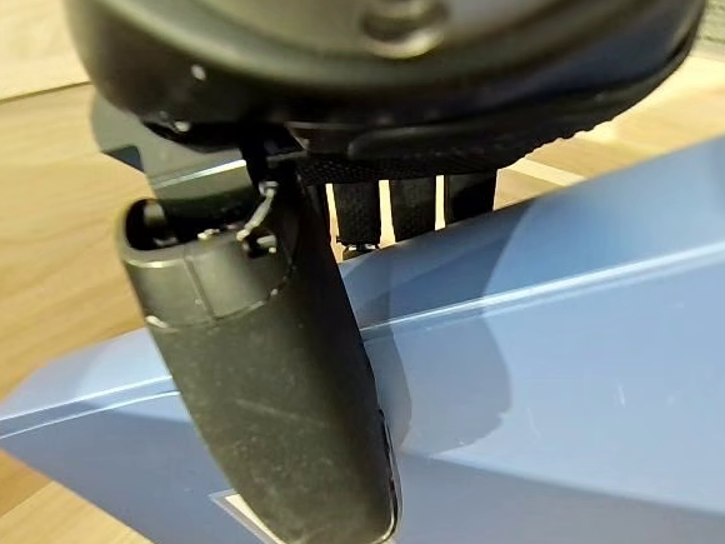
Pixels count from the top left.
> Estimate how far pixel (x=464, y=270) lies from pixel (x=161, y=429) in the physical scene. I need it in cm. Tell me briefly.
A straight line from pixel (x=161, y=429) to pixel (x=464, y=270) would be 11.1 centimetres long.
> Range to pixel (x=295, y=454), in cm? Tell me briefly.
The depth of pixel (x=295, y=454) is 6.9 centimetres.
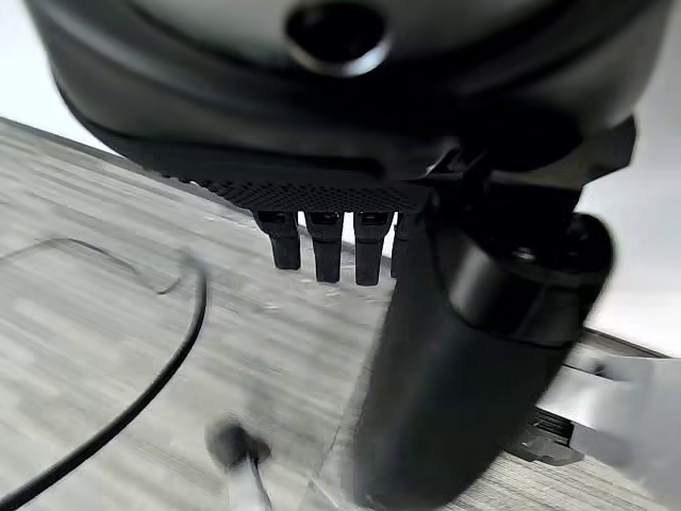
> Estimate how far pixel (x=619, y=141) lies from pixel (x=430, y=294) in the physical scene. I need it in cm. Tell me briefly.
A straight line from pixel (x=430, y=294) to pixel (x=619, y=141) would be 4.5 centimetres long.
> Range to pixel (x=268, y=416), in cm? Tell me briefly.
The depth of pixel (x=268, y=416) is 65.8 centimetres.
